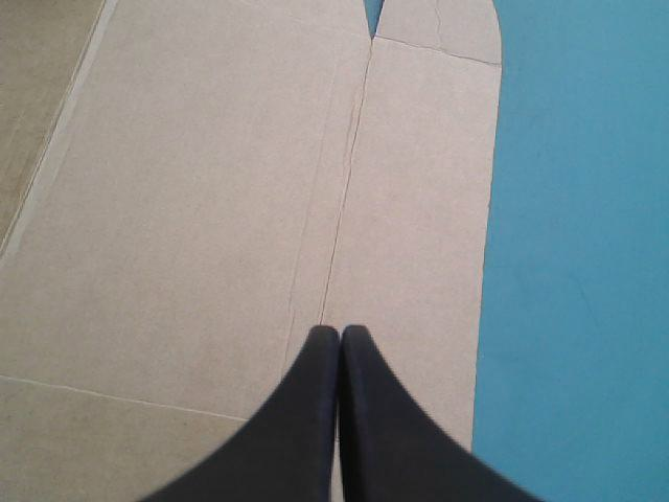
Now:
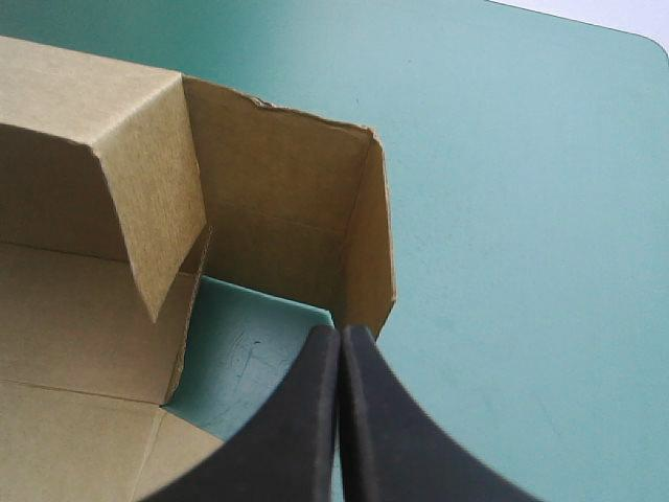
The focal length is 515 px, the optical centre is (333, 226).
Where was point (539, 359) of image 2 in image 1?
[581, 238]
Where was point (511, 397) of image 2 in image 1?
[545, 278]
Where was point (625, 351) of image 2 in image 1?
out of view
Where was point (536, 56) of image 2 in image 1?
out of view
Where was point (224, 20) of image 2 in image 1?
out of view
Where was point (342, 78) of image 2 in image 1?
out of view
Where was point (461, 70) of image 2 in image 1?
out of view
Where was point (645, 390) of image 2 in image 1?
out of view
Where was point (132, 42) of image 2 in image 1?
out of view
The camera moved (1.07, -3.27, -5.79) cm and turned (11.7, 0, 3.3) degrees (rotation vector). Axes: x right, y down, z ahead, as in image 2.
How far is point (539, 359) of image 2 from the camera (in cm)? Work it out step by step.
Match in image 1: (581, 238)
Lens distortion: small
Without the rotation = (581, 238) rotated by (-11.7, 0, -3.3) degrees = (590, 330)
Shift in x = 590 − 539 = 51 px
Pixels from centre = 590 − 333 = 257 px
Depth = (focal length × move right − pixels from centre × move ahead) ÷ shift = (515 × 1.07 − 257 × (-5.79)) ÷ 51 = (551.05 − (-1488.03)) ÷ 51 = 2039.08 ÷ 51 = 40.0 cm
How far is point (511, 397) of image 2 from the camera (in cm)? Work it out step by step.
Match in image 1: (545, 278)
Lens distortion: small
Without the rotation = (545, 278) rotated by (-11.7, 0, -3.3) degrees = (559, 375)
Shift in x = 559 − 511 = 48 px
Pixels from centre = 559 − 333 = 226 px
Depth = (focal length × move right − pixels from centre × move ahead) ÷ shift = (515 × 1.07 − 226 × (-5.79)) ÷ 48 = (551.05 − (-1308.54)) ÷ 48 = 1859.59 ÷ 48 = 38.7 cm
